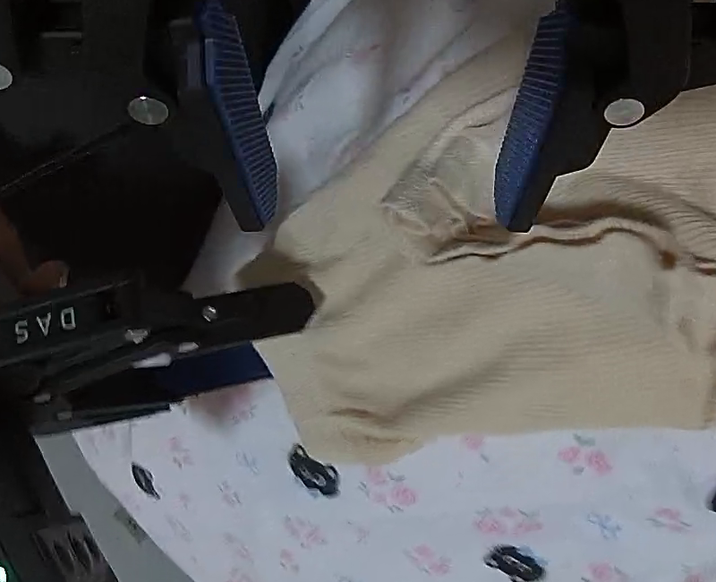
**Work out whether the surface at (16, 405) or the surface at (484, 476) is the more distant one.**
the surface at (484, 476)

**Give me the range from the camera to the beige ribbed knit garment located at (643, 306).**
15.2 centimeters

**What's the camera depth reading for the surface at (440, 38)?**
18.5 centimeters

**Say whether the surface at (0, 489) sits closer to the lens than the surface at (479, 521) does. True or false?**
true

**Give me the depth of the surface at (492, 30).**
16.2 centimeters

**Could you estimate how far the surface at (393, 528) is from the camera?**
27.4 centimeters

